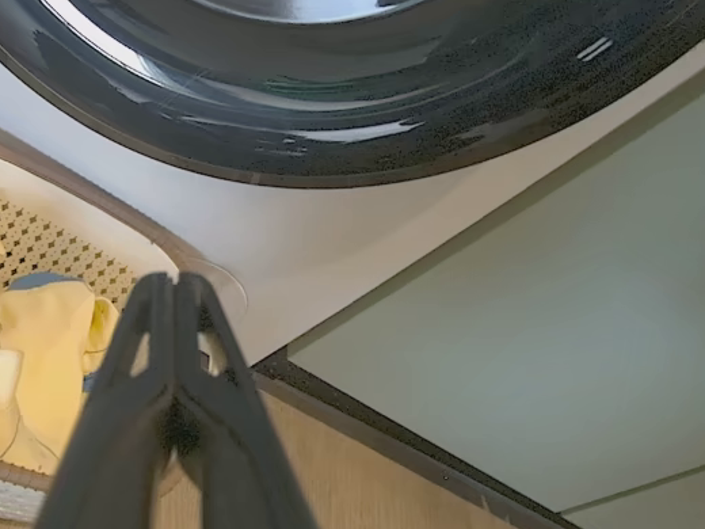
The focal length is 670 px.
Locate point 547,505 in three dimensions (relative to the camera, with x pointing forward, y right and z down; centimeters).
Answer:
(86.1, 21.2, 27.2)

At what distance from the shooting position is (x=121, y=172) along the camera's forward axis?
0.488 meters

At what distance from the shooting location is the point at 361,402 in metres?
0.717

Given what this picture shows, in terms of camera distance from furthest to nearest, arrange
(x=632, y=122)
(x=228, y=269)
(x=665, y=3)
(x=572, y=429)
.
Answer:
(x=572, y=429) > (x=228, y=269) > (x=632, y=122) > (x=665, y=3)

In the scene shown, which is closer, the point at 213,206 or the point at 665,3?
the point at 665,3

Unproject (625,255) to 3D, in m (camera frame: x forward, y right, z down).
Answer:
(0.544, 0.192, -0.008)

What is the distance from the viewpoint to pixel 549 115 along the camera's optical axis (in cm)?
39.7

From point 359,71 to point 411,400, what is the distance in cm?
39.7

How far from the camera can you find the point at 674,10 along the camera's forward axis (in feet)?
1.175

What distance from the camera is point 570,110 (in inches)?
15.51

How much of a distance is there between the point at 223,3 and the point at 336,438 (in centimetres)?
51.7

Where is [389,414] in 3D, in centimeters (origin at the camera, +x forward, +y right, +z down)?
(72.8, 3.3, 15.2)

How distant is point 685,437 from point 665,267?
0.254m

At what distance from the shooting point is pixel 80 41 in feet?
1.204

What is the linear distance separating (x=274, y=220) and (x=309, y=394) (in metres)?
0.265

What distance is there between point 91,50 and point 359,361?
1.292 feet

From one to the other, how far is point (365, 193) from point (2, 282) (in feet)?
0.984

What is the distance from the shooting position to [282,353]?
666mm

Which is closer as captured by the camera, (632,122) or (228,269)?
(632,122)

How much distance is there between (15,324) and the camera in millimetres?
457

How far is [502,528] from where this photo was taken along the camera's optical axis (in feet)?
3.033

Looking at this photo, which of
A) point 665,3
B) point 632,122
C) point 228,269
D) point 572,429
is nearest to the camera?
point 665,3

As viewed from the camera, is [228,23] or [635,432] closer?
[228,23]
